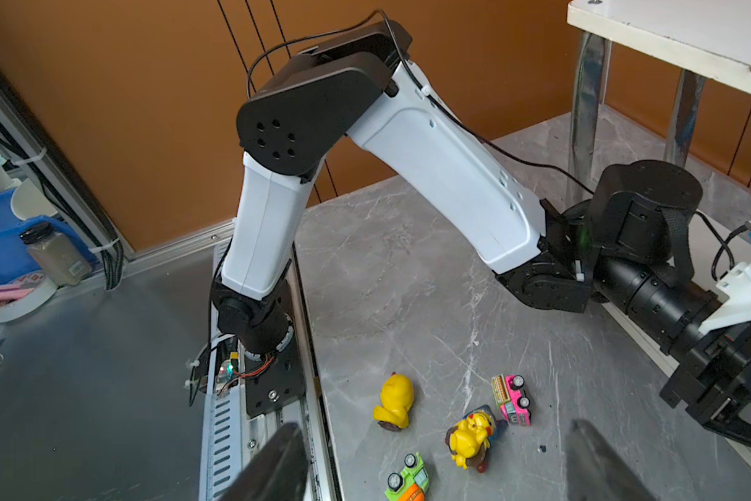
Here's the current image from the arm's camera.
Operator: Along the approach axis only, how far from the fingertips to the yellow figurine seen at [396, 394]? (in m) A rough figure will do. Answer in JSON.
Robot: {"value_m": 0.26}
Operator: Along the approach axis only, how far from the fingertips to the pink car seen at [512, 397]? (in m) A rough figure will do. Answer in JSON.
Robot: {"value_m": 0.25}
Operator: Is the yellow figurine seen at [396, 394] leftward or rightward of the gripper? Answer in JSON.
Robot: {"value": "left"}
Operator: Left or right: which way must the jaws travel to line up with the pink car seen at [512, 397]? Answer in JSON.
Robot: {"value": "right"}
